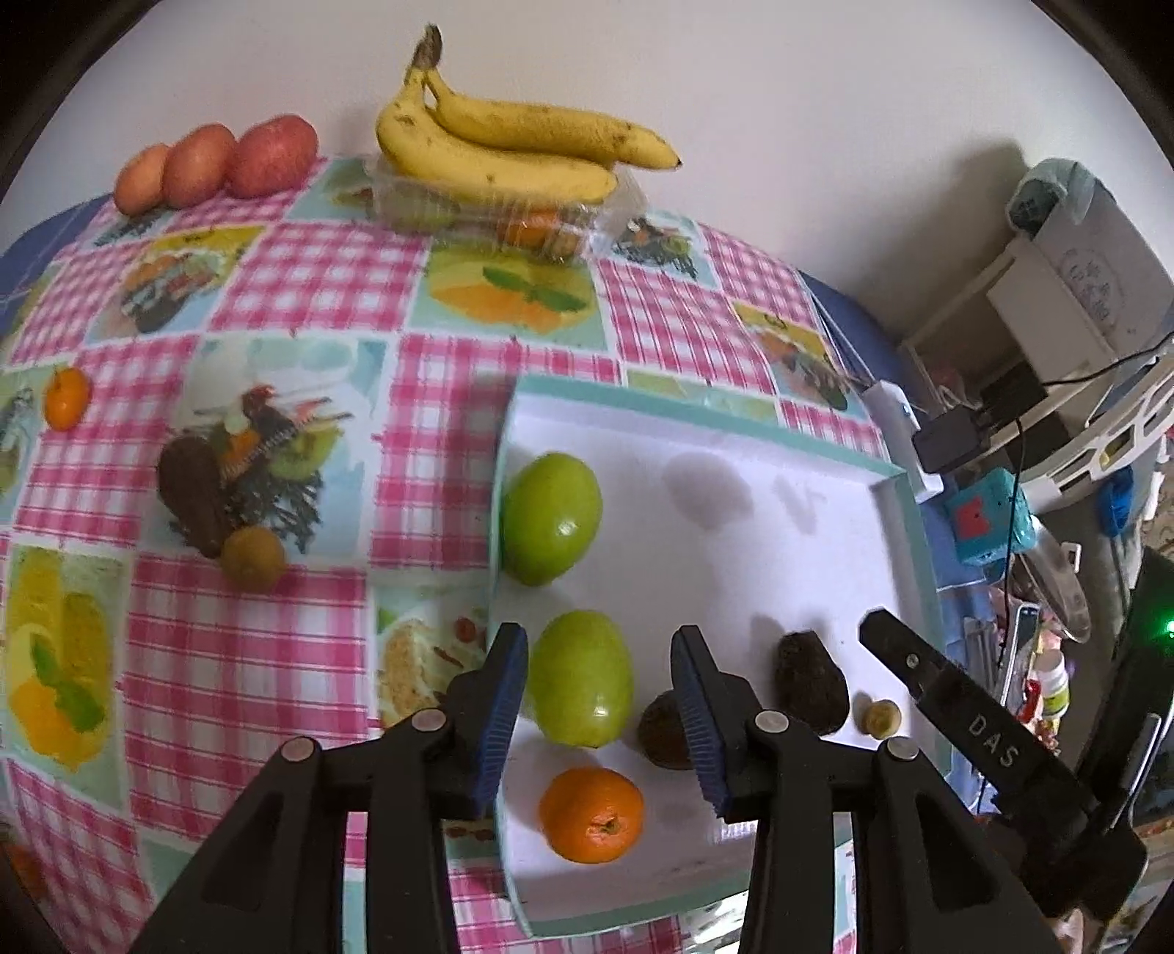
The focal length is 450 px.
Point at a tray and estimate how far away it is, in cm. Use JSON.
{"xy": [748, 531], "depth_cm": 23.6}
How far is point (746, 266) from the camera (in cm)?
37.8
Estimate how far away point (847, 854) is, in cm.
18.1
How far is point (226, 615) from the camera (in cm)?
13.3
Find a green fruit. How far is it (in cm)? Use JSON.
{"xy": [552, 508], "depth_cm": 16.3}
